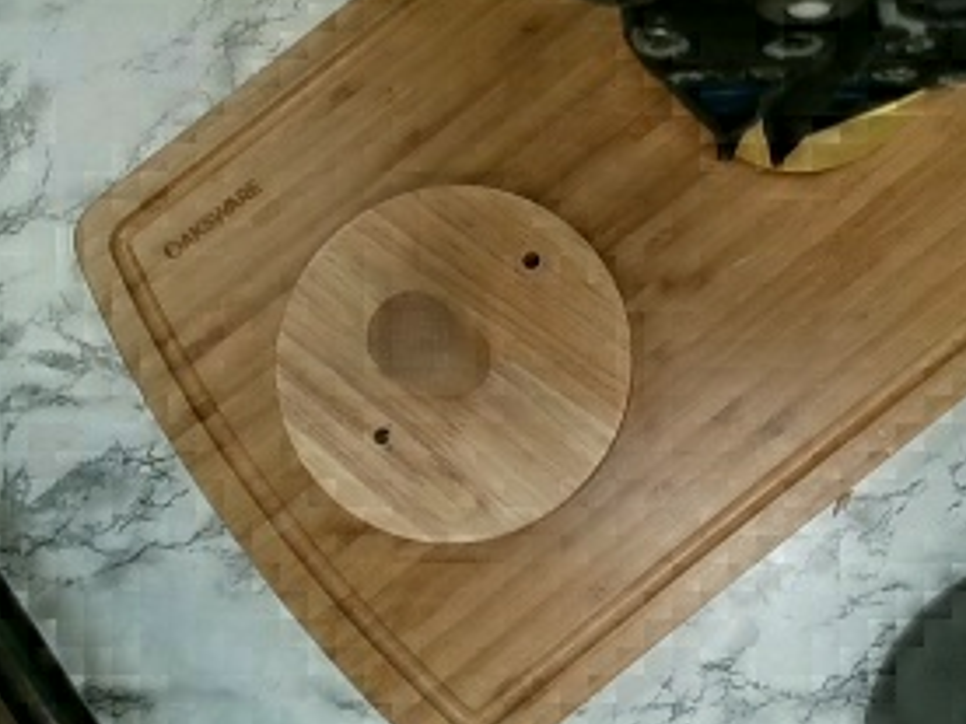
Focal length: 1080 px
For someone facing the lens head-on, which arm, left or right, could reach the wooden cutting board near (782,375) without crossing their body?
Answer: left
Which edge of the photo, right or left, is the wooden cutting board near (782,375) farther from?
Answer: left
